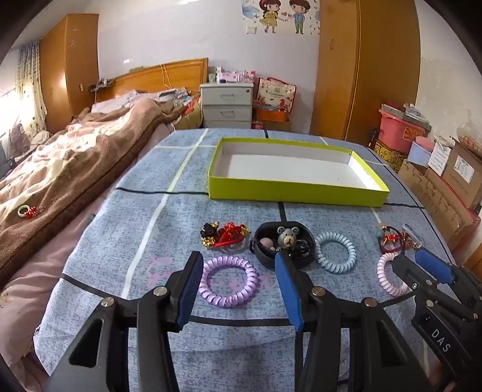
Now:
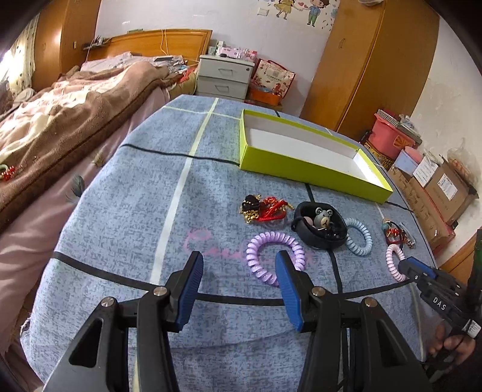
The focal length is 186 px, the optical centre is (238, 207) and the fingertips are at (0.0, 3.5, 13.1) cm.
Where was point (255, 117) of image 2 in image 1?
[235, 143]
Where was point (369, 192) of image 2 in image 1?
[360, 198]
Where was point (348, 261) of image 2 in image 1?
[318, 281]
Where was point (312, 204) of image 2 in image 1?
[275, 224]
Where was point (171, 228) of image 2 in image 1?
[141, 256]
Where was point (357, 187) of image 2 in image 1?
[341, 196]
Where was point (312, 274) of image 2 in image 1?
[265, 297]
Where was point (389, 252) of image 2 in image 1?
[381, 264]
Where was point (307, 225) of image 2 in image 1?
[261, 247]
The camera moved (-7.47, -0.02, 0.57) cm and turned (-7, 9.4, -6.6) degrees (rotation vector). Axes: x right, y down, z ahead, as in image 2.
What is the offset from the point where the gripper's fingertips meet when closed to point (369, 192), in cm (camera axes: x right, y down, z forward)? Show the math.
Same point in image 1: (360, 198)
Lens distortion: too large to triangulate
Estimated depth ~ 24.4 cm
Right of the camera ~ 21.1 cm
Down from the camera ~ -2.4 cm
From the fingertips = (right, down, depth) - fingertips = (21.1, -2.4, 24.4) - (0.0, 3.5, 13.1) = (21.1, -5.9, 11.3) cm
Between the fingers? no
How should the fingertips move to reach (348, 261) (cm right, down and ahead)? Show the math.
Same point in image 1: (318, 281)
Lens distortion: too large to triangulate
Estimated depth ~ 16.4 cm
Right of the camera ~ 11.6 cm
Down from the camera ~ 5.6 cm
From the fingertips = (right, down, depth) - fingertips = (11.6, 5.6, 16.4) - (0.0, 3.5, 13.1) = (11.6, 2.1, 3.3) cm
Between the fingers? no
